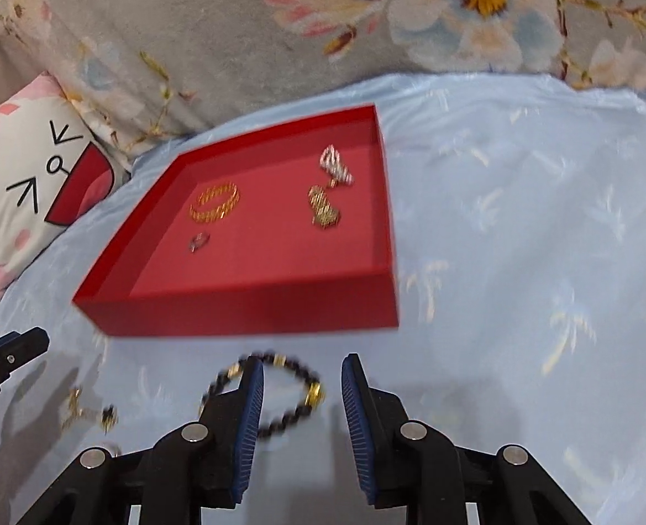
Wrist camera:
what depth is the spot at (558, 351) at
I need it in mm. 148
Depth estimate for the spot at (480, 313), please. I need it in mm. 182
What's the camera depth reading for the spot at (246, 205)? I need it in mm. 338
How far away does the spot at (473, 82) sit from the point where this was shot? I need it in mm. 346
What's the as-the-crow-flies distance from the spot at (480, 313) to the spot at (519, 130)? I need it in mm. 215
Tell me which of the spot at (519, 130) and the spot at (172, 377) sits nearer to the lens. spot at (172, 377)
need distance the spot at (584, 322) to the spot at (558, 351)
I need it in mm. 28
